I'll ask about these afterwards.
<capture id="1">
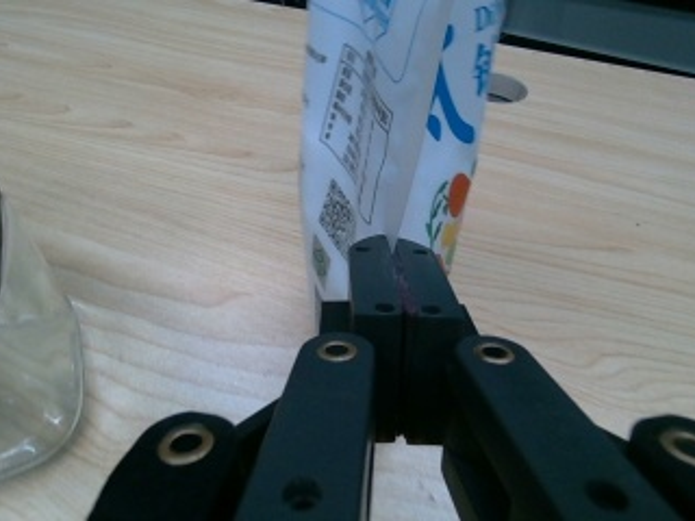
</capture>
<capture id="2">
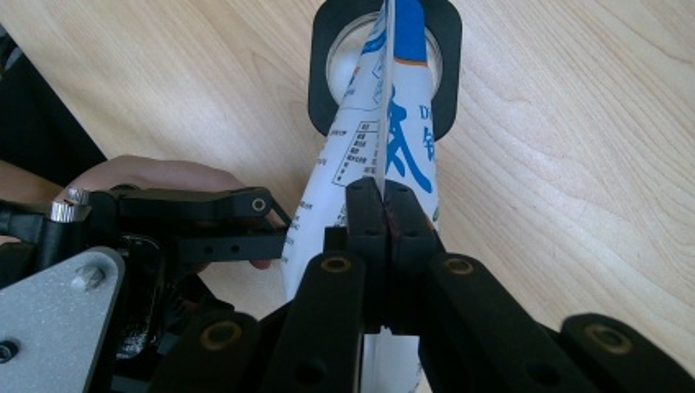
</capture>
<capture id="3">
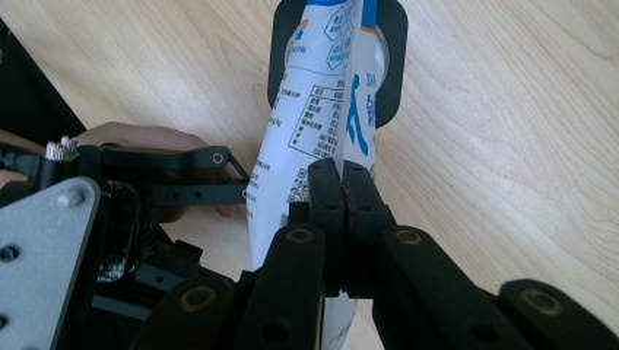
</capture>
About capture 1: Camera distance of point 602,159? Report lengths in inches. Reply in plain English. From the lens, point 602,159 is about 11.3 inches away.
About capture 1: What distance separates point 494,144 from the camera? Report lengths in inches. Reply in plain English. In camera coordinates, point 494,144 has a depth of 11.6 inches.
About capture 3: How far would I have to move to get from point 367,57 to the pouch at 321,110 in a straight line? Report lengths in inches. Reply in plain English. The estimated distance from the pouch at 321,110 to point 367,57 is 1.0 inches.
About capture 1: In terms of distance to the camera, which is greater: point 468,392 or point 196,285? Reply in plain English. Comparing point 196,285 and point 468,392, the more distant object is point 196,285.
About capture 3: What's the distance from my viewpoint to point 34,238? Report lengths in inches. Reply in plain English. Seen from the camera, point 34,238 lies at a depth of 3.7 inches.
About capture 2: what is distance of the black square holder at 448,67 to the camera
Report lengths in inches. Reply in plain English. Seen from the camera, the black square holder at 448,67 lies at a depth of 6.8 inches.
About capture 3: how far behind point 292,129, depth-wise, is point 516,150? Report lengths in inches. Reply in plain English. The additional distance from the camera to point 516,150, beyond point 292,129, is 4.7 inches.
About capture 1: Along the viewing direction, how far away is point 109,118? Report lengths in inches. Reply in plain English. The image puts point 109,118 at a depth of 11.9 inches.
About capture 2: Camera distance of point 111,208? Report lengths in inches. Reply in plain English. The distance from the camera to point 111,208 is 5.0 inches.
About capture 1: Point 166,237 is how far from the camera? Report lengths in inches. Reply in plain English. The distance from the camera to point 166,237 is 9.0 inches.
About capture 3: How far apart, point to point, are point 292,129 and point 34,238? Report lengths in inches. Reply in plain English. Straight-line distance, point 292,129 to point 34,238: 3.6 inches.
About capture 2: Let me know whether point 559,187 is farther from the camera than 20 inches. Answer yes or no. No.
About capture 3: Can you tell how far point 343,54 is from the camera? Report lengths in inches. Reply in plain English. The camera sees point 343,54 at a depth of 4.6 inches.
